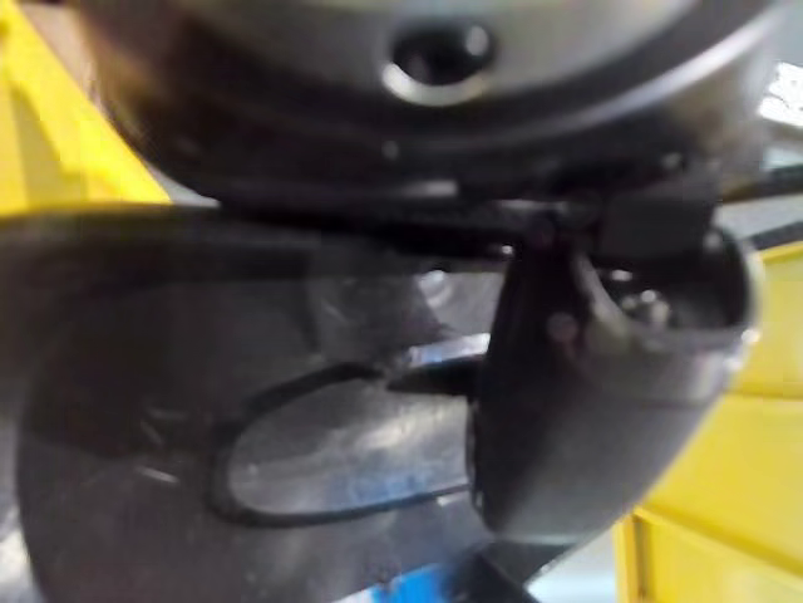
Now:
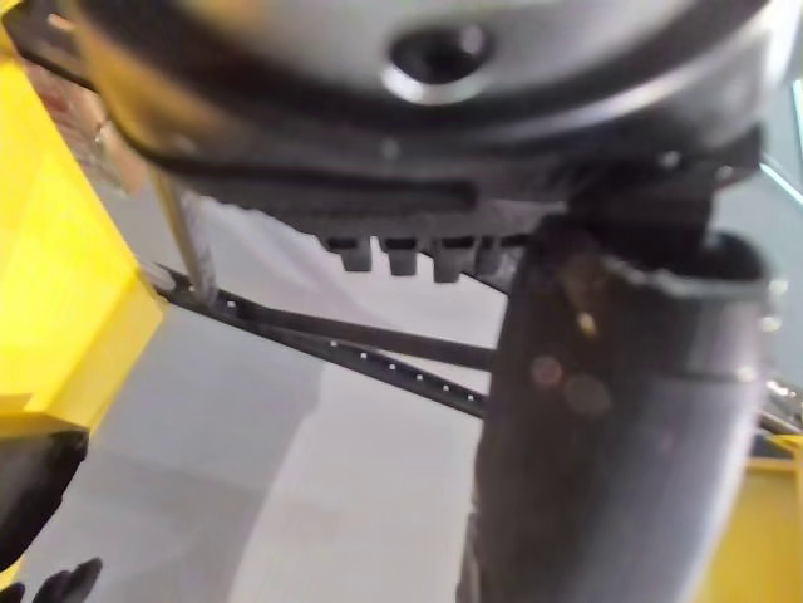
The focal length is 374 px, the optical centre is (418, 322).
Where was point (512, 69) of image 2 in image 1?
moved
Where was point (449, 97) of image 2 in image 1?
moved
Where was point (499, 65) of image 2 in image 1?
moved
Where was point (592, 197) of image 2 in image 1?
on the gripper
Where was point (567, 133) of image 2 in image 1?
on the gripper
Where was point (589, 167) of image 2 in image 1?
on the gripper
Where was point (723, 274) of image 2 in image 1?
on the gripper
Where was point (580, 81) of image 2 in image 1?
on the gripper
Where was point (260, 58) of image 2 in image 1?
on the gripper
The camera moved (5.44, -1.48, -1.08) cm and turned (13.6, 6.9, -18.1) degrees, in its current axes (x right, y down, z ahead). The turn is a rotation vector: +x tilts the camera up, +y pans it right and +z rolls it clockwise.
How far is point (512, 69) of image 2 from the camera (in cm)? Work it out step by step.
Match in image 1: it moved, so can't triangulate
Depth ≈ 4.2 cm
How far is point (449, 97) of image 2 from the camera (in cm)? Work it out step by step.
Match in image 1: it moved, so can't triangulate
Depth ≈ 4.5 cm
